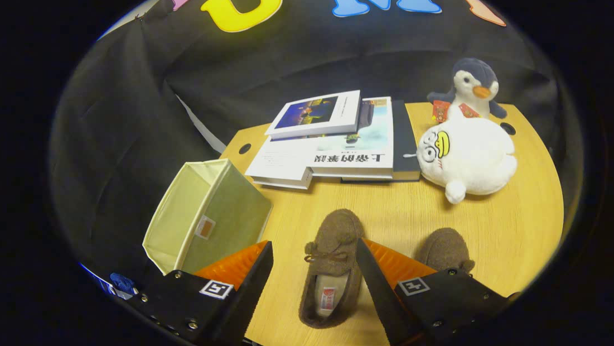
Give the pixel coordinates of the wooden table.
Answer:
(511,225)

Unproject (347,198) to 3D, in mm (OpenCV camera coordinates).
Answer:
(80, 60, 355)

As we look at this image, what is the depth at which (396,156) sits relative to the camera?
0.32 meters

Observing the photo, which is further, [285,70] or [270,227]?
[285,70]

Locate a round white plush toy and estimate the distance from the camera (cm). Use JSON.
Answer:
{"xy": [469, 155], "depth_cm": 19.4}

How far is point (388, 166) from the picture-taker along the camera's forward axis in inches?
10.94

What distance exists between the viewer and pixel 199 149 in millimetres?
922

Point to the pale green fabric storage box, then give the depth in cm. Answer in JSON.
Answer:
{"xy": [207, 216], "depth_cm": 25.4}

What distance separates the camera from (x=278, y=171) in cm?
38.4

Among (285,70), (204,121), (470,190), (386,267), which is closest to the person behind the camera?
(386,267)

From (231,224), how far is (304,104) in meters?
0.41

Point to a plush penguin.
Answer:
[474, 88]

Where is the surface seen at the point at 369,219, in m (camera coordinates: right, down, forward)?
(0.111, 0.095, 0.306)

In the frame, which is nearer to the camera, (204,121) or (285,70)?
(285,70)

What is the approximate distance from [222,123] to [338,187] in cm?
79.6

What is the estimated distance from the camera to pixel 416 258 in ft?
0.72

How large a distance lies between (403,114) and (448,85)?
28.5 centimetres

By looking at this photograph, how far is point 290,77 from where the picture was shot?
584 mm

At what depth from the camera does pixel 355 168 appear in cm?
31.0

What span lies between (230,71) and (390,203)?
2.574 feet

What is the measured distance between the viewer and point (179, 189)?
14.38 inches
